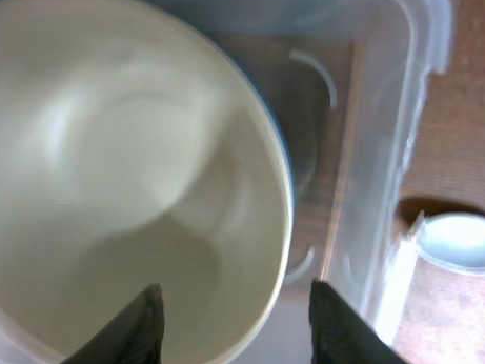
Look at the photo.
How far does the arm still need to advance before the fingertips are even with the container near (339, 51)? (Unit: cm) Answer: 12.5 cm forward.
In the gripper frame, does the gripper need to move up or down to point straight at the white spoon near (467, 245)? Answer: You'd move down.
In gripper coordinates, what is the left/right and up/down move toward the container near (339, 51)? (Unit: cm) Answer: The gripper should go 6.0 cm to the right and 5.6 cm up.
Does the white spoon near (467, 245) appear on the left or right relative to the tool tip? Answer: For the white spoon near (467, 245), it's right.
